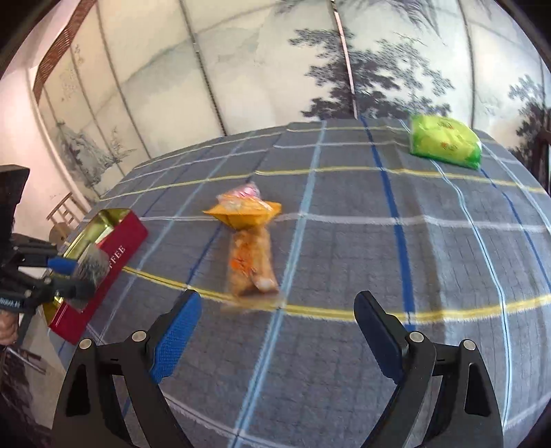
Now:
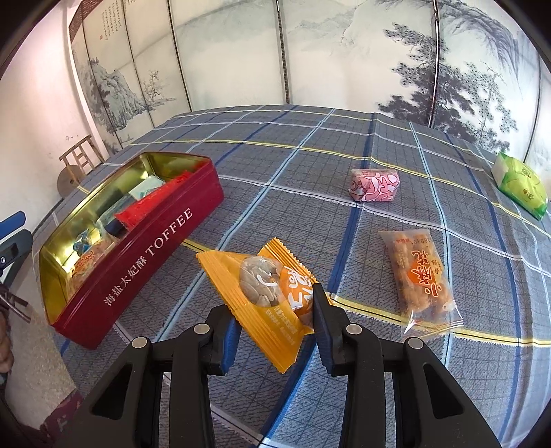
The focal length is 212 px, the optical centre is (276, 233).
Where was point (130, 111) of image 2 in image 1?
[101, 166]
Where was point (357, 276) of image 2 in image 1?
[206, 271]
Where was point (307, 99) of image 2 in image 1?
[240, 125]
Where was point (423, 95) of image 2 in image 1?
[341, 88]
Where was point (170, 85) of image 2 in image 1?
[129, 137]
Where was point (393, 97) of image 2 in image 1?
[313, 101]
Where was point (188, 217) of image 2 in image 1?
[122, 251]
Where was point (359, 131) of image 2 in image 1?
[264, 148]
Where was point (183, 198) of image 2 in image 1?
[115, 239]
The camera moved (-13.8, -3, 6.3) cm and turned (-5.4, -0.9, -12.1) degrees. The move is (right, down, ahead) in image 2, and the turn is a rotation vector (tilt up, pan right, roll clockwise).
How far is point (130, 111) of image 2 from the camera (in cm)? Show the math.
Same point in image 1: (101, 166)
Lens distortion: too large to triangulate
Depth by eye ≈ 102.9 cm
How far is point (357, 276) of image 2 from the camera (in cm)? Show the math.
Same point in image 1: (206, 271)
Lens distortion: too large to triangulate
Depth by eye ≈ 15.4 cm
